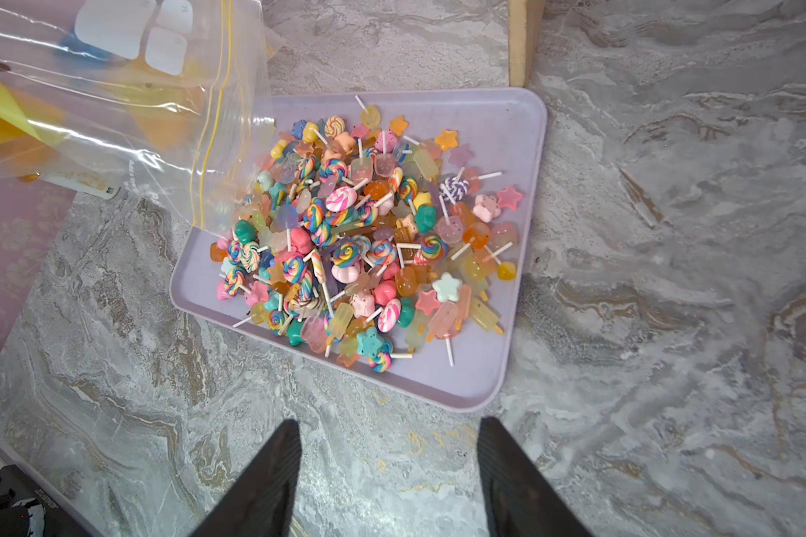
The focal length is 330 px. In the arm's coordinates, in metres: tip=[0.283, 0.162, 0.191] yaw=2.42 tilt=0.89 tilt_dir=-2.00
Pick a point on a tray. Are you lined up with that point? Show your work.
Tray: pixel (462, 374)
Where the gripper would land if lowered straight down: (463, 408)
Error right in the picture ≈ 0.000 m
Error up in the picture ≈ 0.023 m
Picture right, in the arm's axes = (cos(yaw), sin(yaw)) = (cos(2.42), sin(2.42)) = (-0.751, 0.661)
Picture up, in the arm's axes = (-sin(yaw), cos(yaw)) = (-0.661, -0.751)
Move = error right × picture right + error up × picture up = 0.000 × (-0.751, 0.661) + 0.023 × (-0.661, -0.751) = (-0.015, -0.017) m
Target = tip + move = (0.283, 0.162) + (-0.015, -0.017) = (0.268, 0.145) m
Length of the move = √((-0.015)² + (-0.017)²) = 0.023 m
Lined up (within 0.02 m)? 0.023 ≥ 0.02, so no
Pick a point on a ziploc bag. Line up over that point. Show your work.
Ziploc bag: pixel (95, 93)
Where the gripper would land if lowered straight down: (463, 408)
Error right in the picture ≈ -0.168 m
Error up in the picture ≈ 0.157 m
Picture right, in the arm's axes = (cos(yaw), sin(yaw)) = (cos(2.42), sin(2.42)) = (-0.751, 0.661)
Picture up, in the arm's axes = (-sin(yaw), cos(yaw)) = (-0.661, -0.751)
Move = error right × picture right + error up × picture up = -0.168 × (-0.751, 0.661) + 0.157 × (-0.661, -0.751) = (0.022, -0.229) m
Target = tip + move = (0.283, 0.162) + (0.022, -0.229) = (0.305, -0.067) m
Length of the move = √(0.022² + (-0.229)²) = 0.230 m
Lined up to begin with (within 0.02 m)? 0.230 ≥ 0.02, so no
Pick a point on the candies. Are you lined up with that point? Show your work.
Candies: pixel (362, 238)
Where the gripper would land if lowered straight down: (463, 408)
Error right in the picture ≈ -0.075 m
Error up in the picture ≈ 0.130 m
Picture right, in the arm's axes = (cos(yaw), sin(yaw)) = (cos(2.42), sin(2.42)) = (-0.751, 0.661)
Picture up, in the arm's axes = (-sin(yaw), cos(yaw)) = (-0.661, -0.751)
Move = error right × picture right + error up × picture up = -0.075 × (-0.751, 0.661) + 0.130 × (-0.661, -0.751) = (-0.030, -0.147) m
Target = tip + move = (0.283, 0.162) + (-0.030, -0.147) = (0.253, 0.015) m
Length of the move = √((-0.030)² + (-0.147)²) = 0.150 m
Lined up (within 0.02 m)? 0.150 ≥ 0.02, so no
